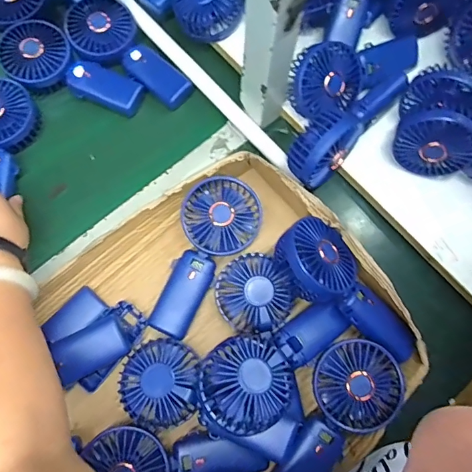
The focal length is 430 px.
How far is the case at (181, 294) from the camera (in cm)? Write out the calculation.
Opposite edges: (203, 253), (163, 333)
Actual size ≈ 9.9 cm
Size in pixels = √((203 - 163)² + (333 - 253)²) = 89 px
Depth = focal length · actual size / size in pixels = 430 · 9.9 / 89 = 47.8 cm
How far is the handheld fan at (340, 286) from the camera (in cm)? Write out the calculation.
Opposite edges: (297, 221), (400, 362)
Actual size ≈ 18.4 cm
Size in pixels = √((400 - 297)² + (362 - 221)²) = 175 px
Depth = focal length · actual size / size in pixels = 430 · 18.4 / 175 = 45.2 cm
